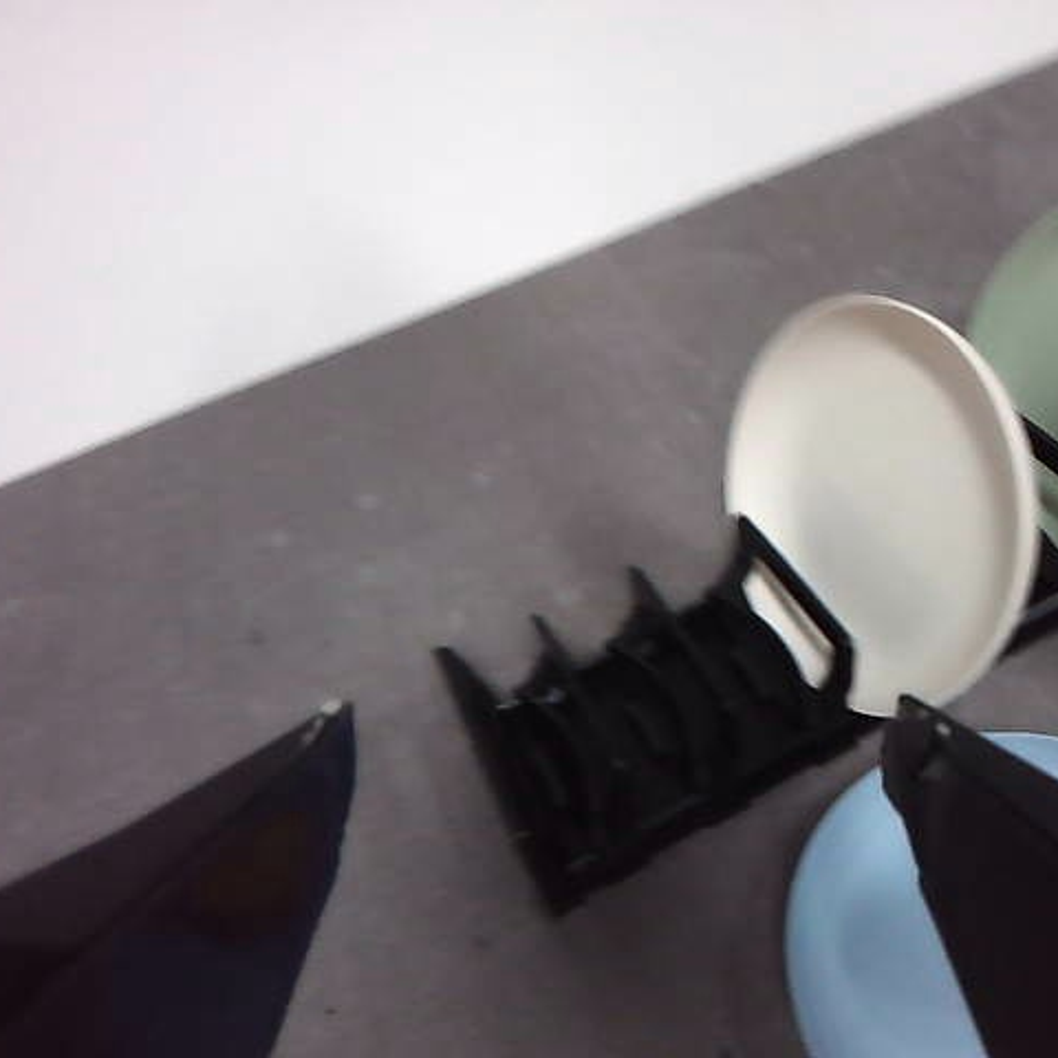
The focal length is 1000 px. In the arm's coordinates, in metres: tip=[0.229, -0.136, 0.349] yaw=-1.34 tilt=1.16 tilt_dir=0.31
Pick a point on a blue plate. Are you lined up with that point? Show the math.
Blue plate: at (873, 981)
Spot straight below the gripper: below the image
Gap right in the image ~ 0.046 m
Gap up in the image ~ 0.094 m
Image right, in the arm's axes = (cos(yaw), sin(yaw)) = (cos(-1.34), sin(-1.34)) = (0.229, -0.973)
Image up, in the arm's axes = (-sin(yaw), cos(yaw)) = (0.973, 0.229)
Move = gap right * image right + gap up * image up = 0.046 * (0.229, -0.973) + 0.094 * (0.973, 0.229) = (0.102, -0.023) m
Target = tip + move = (0.229, -0.136) + (0.102, -0.023) = (0.331, -0.159) m
Distance to move = sqrt(0.102**2 + (-0.023)**2) = 0.105 m
Lined up (within 0.02 m)? 0.105 >= 0.02, so no
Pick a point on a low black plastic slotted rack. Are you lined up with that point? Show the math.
Low black plastic slotted rack: at (613, 754)
Spot straight below the gripper: below the image
Gap right in the image ~ -0.064 m
Gap up in the image ~ 0.209 m
Image right, in the arm's axes = (cos(yaw), sin(yaw)) = (cos(-1.34), sin(-1.34)) = (0.229, -0.973)
Image up, in the arm's axes = (-sin(yaw), cos(yaw)) = (0.973, 0.229)
Move = gap right * image right + gap up * image up = -0.064 * (0.229, -0.973) + 0.209 * (0.973, 0.229) = (0.189, 0.110) m
Target = tip + move = (0.229, -0.136) + (0.189, 0.110) = (0.418, -0.026) m
Distance to move = sqrt(0.189**2 + 0.110**2) = 0.219 m
Lined up (within 0.02 m)? 0.219 >= 0.02, so no
